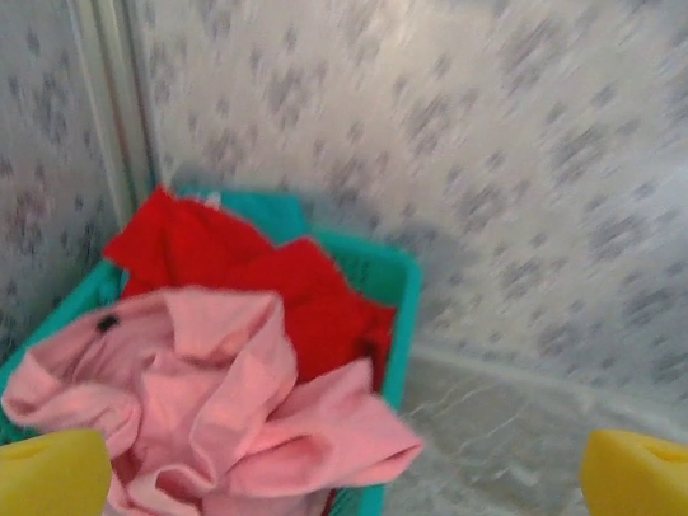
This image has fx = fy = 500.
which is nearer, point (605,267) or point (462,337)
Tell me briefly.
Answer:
Going with point (605,267).
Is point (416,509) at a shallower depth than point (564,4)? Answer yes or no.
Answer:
No.
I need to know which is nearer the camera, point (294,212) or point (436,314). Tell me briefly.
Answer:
Point (294,212), it seems.
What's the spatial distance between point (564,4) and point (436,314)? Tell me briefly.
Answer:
Just about 296 mm.
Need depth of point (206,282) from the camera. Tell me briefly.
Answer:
Around 399 mm.
